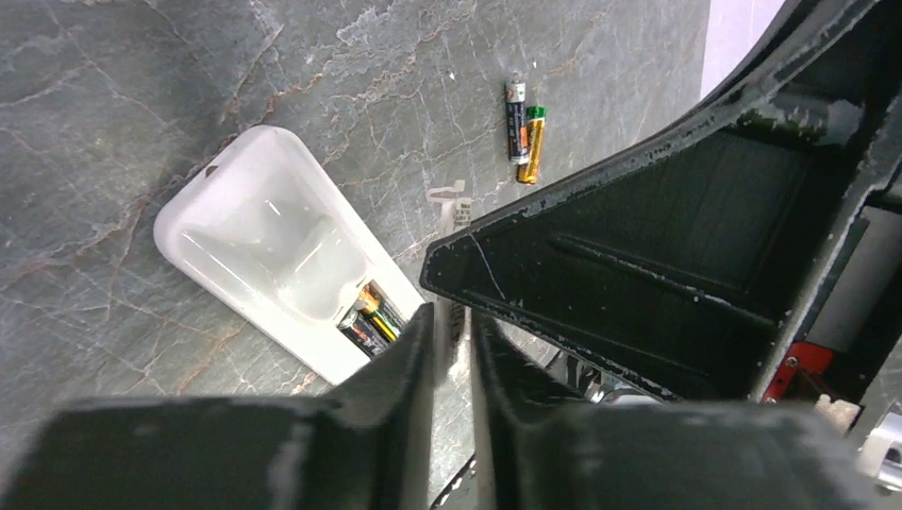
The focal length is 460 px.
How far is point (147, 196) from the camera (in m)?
0.120
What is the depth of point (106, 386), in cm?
12.2
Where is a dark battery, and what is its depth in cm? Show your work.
Pixel: (515, 89)
Edges: (513, 78), (519, 163)
Span in the image = sqrt((519 - 513)**2 + (163 - 78)**2) = 85 px
Physical span ~ 4.4 cm
Depth = focal length * physical span / span in the image = 460 * 4.4 / 85 = 23.8 cm
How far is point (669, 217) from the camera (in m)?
0.097
